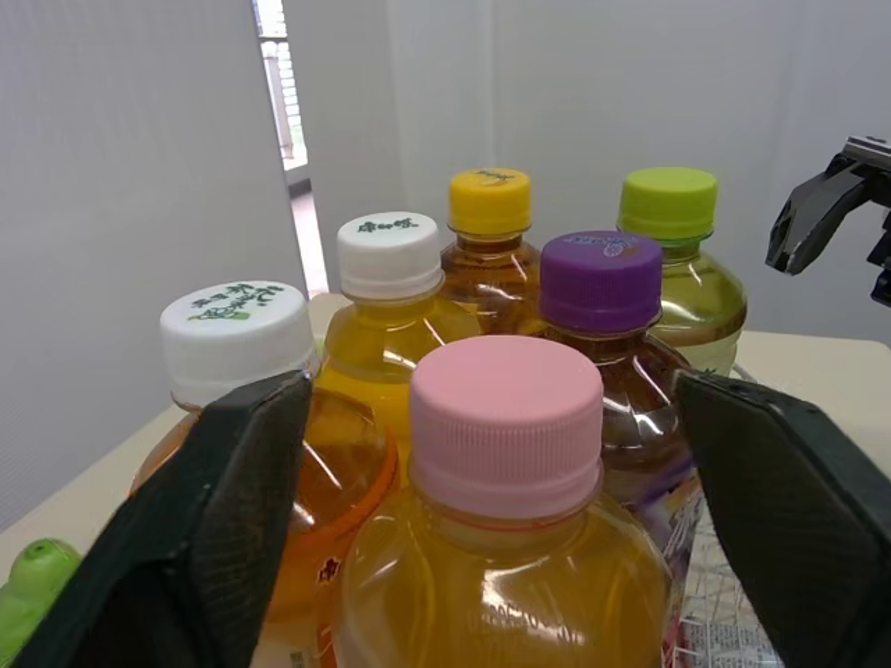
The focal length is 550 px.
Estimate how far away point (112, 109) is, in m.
0.679
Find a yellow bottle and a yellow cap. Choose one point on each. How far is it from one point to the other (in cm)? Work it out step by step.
Yellow bottle: pixel (397, 320), depth ≈ 15.3 cm
Yellow cap: pixel (490, 198), depth ≈ 18.7 cm
Offset in the image plane ≈ 5.1 cm
Depth offset = 18.7 - 15.3 = 3.4 cm
Distance = √(offset in the image plane² + depth offset²) = √(5.1² + 3.4²) = 6.1 cm
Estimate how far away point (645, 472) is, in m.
0.132
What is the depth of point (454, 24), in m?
0.830
